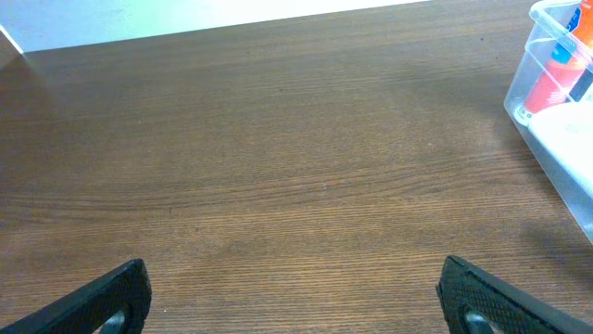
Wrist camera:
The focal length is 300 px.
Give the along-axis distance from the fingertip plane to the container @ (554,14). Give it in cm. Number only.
22.4

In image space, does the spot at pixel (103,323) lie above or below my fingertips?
Below.

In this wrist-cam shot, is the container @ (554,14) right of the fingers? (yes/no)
Yes.

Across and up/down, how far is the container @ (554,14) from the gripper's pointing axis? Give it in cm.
right 22.5, up 7.8

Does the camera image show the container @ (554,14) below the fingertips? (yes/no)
No.

